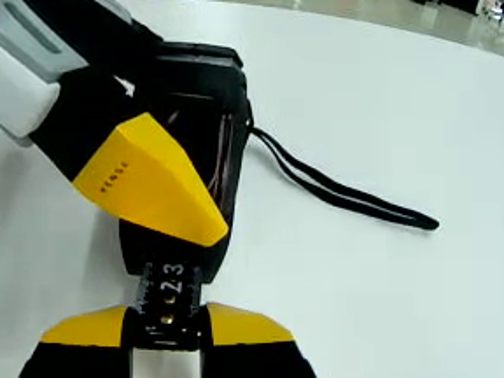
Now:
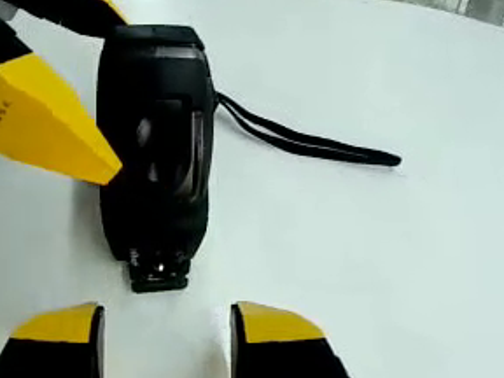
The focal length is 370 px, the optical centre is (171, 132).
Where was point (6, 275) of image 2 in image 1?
[31, 286]
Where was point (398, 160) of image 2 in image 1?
[435, 224]
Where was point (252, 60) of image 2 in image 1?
[304, 97]
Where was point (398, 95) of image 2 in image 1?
[445, 147]
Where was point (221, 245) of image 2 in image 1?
[242, 287]
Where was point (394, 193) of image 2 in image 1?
[425, 255]
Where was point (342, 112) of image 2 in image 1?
[386, 161]
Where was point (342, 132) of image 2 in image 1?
[382, 182]
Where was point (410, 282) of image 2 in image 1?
[421, 346]
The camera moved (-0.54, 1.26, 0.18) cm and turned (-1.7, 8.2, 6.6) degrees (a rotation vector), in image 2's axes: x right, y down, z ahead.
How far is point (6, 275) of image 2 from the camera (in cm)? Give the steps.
Match in image 1: (31, 286)
Lens distortion: too large to triangulate
Depth ≈ 14.6 cm
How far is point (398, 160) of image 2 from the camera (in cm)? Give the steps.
Match in image 1: (435, 224)
Lens distortion: too large to triangulate
Depth ≈ 20.5 cm
